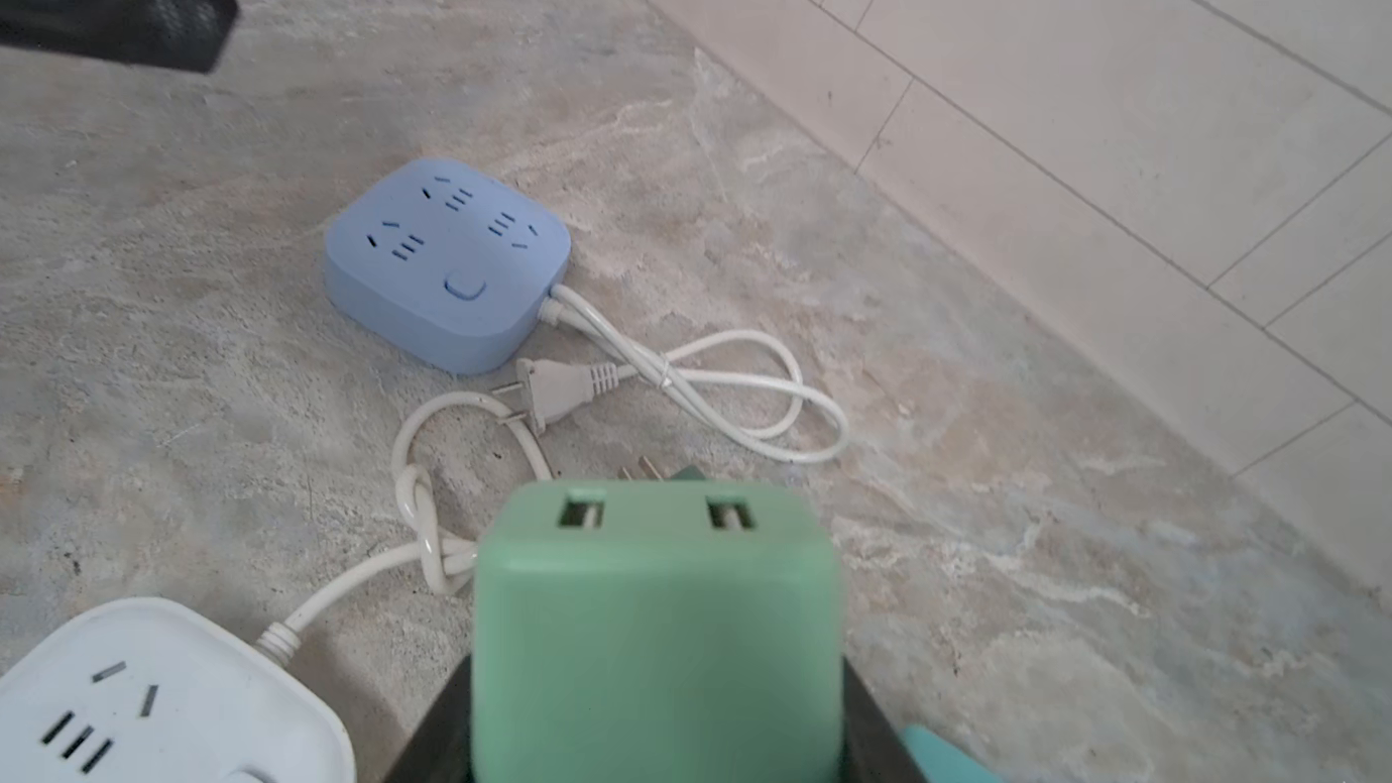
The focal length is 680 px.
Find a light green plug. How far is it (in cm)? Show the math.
Pixel: (655, 666)
Edges: (472, 673), (840, 673)
Apparent size = 840 - 472 = 368 px
Physical size ~ 3.9 cm
Distance = focal length * physical size / apparent size = 680 * 3.9 / 368 = 7.2 cm
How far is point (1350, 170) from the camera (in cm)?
38.4
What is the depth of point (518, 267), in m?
0.33
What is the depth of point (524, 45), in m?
0.52
